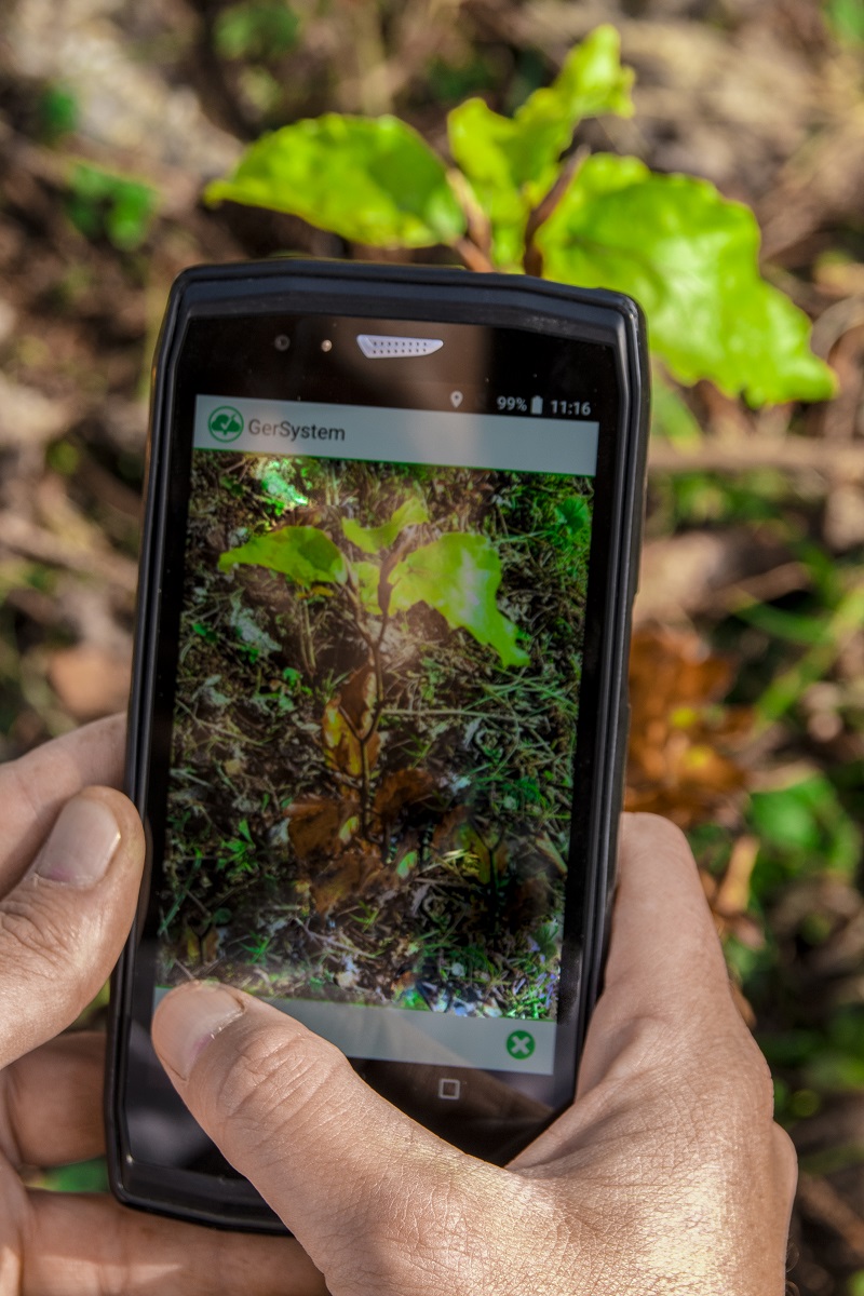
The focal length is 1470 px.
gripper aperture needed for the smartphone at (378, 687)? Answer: 7.8 centimetres
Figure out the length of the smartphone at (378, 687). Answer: 15.2 centimetres
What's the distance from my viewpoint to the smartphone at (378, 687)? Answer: 23.5 centimetres
